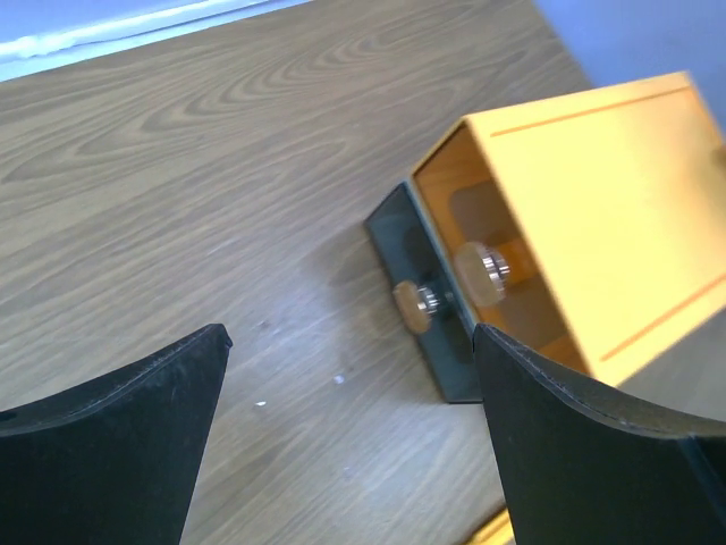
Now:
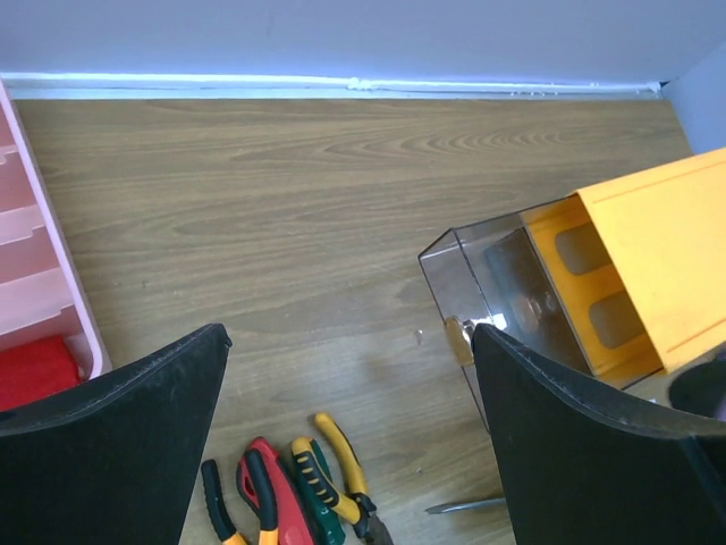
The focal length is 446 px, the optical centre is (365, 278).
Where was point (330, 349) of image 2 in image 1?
hidden
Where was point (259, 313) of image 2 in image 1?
out of view
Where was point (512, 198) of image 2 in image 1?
[338, 150]
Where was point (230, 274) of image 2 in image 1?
out of view
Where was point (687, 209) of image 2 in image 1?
[567, 108]
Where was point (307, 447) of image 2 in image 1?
out of view
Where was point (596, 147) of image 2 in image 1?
[428, 41]
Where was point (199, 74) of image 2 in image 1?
out of view
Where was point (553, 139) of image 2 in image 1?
[370, 47]
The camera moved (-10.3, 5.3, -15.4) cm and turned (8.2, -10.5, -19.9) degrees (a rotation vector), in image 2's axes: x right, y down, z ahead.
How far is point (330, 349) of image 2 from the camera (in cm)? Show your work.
In image 1: hidden, so can't triangulate
Estimated depth ≈ 41.6 cm
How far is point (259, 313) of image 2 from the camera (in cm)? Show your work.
In image 1: out of view, so can't triangulate
Estimated depth ≈ 40.5 cm
